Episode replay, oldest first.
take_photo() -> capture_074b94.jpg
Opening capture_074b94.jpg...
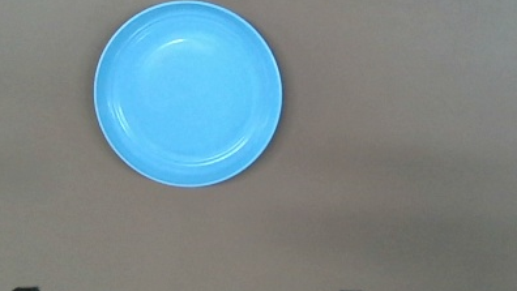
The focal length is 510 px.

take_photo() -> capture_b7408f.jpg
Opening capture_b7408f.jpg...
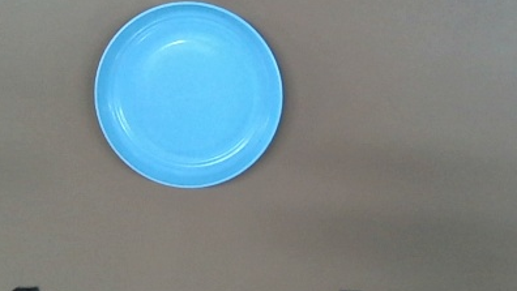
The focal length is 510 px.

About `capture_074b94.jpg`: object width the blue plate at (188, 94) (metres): 0.200
